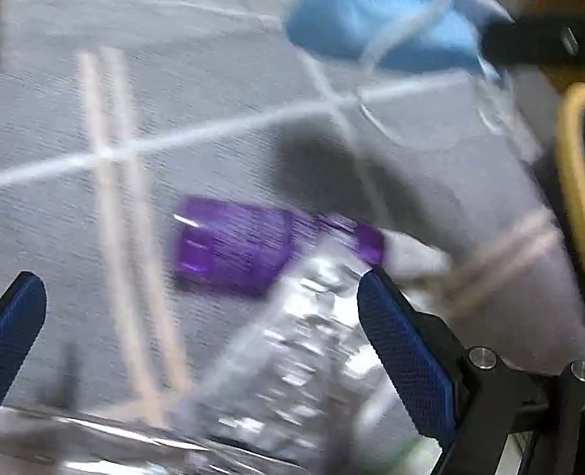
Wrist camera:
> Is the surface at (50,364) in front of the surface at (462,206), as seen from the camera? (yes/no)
yes
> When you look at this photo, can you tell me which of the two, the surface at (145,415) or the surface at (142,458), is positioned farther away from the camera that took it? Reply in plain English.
The more distant is the surface at (145,415).
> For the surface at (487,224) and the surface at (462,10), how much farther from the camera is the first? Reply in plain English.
The surface at (487,224) is farther by 3.9in.
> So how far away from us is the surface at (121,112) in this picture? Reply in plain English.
Somewhere near 7.1in.
